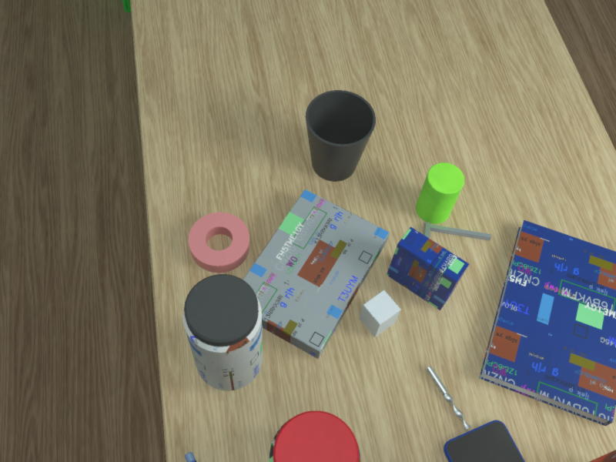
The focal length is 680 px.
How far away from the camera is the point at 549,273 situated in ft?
2.626

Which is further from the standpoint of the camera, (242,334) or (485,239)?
(485,239)

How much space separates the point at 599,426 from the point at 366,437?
0.254 metres

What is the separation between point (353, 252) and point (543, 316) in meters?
0.227

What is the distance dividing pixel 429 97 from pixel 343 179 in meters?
0.187

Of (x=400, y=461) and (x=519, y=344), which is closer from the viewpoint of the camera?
(x=400, y=461)

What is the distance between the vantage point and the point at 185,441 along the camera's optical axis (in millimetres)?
706

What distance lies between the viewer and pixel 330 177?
85.9 centimetres

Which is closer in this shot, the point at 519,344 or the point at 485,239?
the point at 519,344

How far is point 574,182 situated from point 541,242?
0.124 m

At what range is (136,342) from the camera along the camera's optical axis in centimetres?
149.3

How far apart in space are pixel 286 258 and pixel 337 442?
0.773ft

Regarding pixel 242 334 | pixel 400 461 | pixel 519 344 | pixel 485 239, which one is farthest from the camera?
pixel 485 239

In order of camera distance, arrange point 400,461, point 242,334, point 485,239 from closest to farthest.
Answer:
point 242,334
point 400,461
point 485,239

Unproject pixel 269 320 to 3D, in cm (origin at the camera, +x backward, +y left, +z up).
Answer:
(-74.6, 4.3, -9.8)

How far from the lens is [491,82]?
96.3 centimetres

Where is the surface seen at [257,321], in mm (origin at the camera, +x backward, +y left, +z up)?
(-629, 47, -84)

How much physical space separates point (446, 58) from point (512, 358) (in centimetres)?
45.5

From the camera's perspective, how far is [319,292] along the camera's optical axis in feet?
2.510

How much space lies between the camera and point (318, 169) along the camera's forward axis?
33.75 inches

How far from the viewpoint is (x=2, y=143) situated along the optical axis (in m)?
1.725

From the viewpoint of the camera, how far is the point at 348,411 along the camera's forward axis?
72.9cm

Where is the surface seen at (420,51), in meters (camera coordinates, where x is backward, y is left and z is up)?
(-0.985, -0.162, 0.260)
